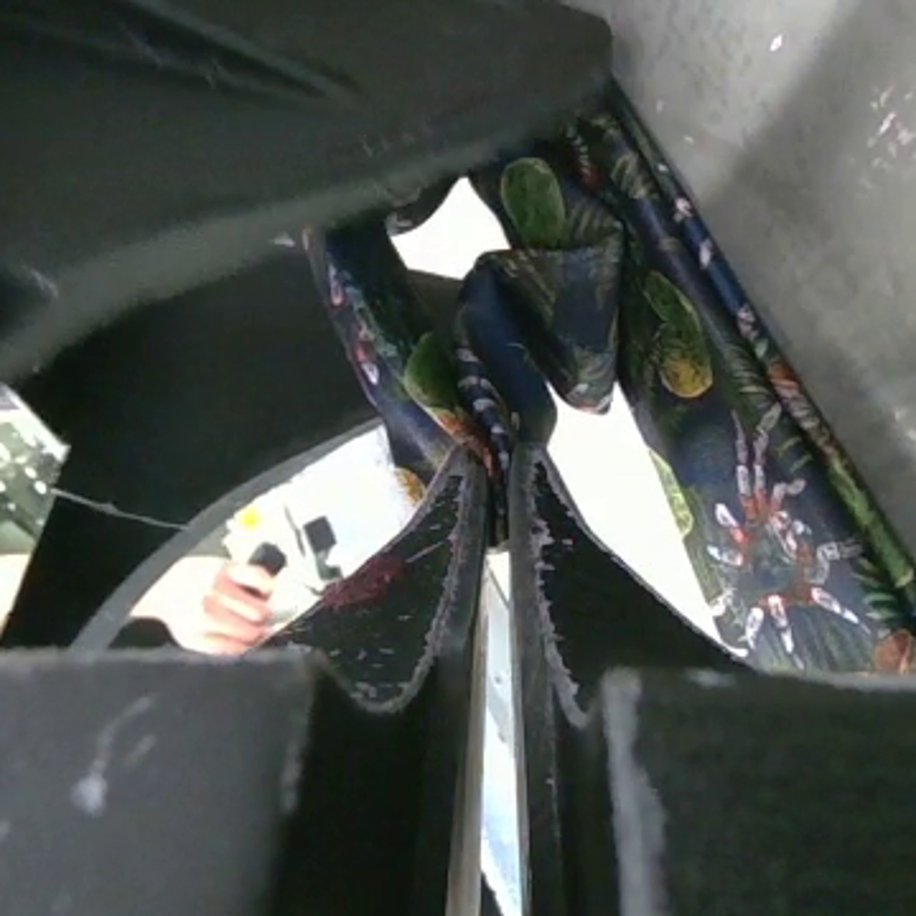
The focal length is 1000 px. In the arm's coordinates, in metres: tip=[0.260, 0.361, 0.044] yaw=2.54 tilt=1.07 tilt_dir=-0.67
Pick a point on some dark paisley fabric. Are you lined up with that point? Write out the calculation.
Dark paisley fabric: at (611, 293)
Spot straight below the gripper: (636, 405)
Gap right in the picture ≈ -0.008 m
Gap up in the picture ≈ 0.019 m
Picture right, in the arm's axes = (cos(yaw), sin(yaw)) = (cos(2.54), sin(2.54)) = (-0.824, 0.566)
Picture up, in the arm's axes = (-sin(yaw), cos(yaw)) = (-0.566, -0.824)
Move = gap right · picture right + gap up · picture up = -0.008 · (-0.824, 0.566) + 0.019 · (-0.566, -0.824) = (-0.004, -0.020) m
Target = tip + move = (0.260, 0.361) + (-0.004, -0.020) = (0.256, 0.341) m
Distance to move = √((-0.004)² + (-0.020)²) = 0.02040 m
Lined up (within 0.02 m)? 0.02040 ≥ 0.02, so no
